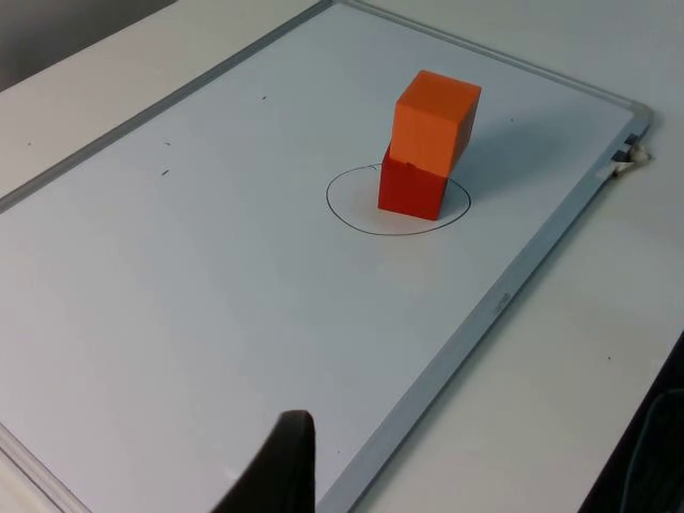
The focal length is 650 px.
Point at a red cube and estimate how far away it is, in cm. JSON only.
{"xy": [412, 191], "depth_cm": 51.7}
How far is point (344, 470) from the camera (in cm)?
39.8
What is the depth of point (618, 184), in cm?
57.3
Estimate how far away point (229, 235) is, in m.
0.53
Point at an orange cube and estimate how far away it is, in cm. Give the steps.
Position in the image: (433, 119)
Endpoints: (419, 168), (446, 77)
Apparent size = √((446 - 419)² + (168 - 77)²) = 95 px
Physical size ≈ 7.0 cm
Distance = focal length · physical size / apparent size = 650 · 7.0 / 95 = 47.9 cm
